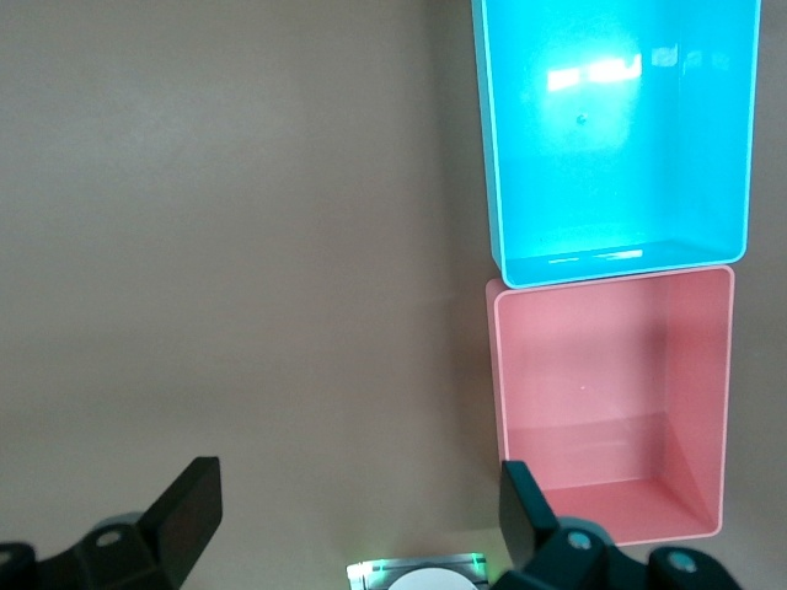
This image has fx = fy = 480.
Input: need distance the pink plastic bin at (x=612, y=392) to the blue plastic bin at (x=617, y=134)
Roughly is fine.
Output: 32 cm.
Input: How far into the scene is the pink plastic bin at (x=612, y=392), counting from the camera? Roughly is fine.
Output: 61 cm.
